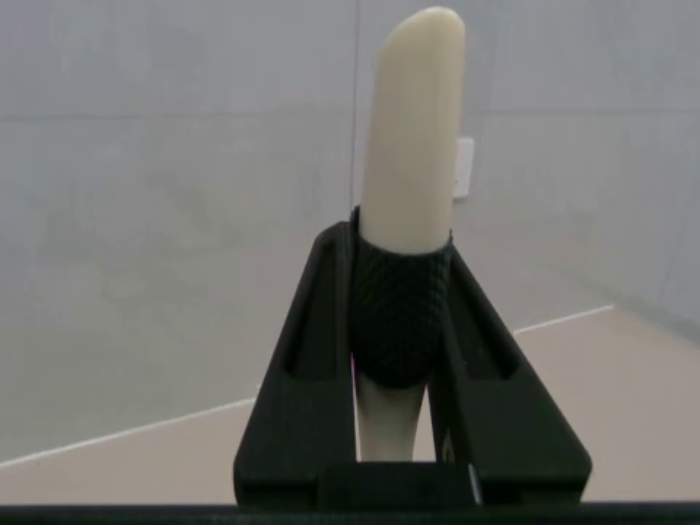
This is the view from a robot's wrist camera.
**Question:** Could you check which is nearer to the camera, the point at (560, 245) or the point at (339, 452)?
A) the point at (560, 245)
B) the point at (339, 452)
**Answer:** B

**Question:** Distance of the point at (169, 369) from the lens?
A) 0.22m
B) 0.36m
C) 0.93m
D) 0.58m
**Answer:** D

**Question:** Check which of the point at (31, 457) and the point at (481, 311) is farther from the camera.
A) the point at (31, 457)
B) the point at (481, 311)
**Answer:** A

**Question:** Depth estimate for the point at (607, 369), please.
A) 0.07m
B) 0.16m
C) 0.34m
D) 0.74m
**Answer:** D

**Question:** Judge whether the point at (229, 219) lies more than 0.7m away from the camera.
A) No
B) Yes
**Answer:** A

**Question:** How far is the point at (169, 369) away from the point at (560, 245)?
A) 1.73m
B) 1.05m
C) 2.85m
D) 0.63m
**Answer:** D

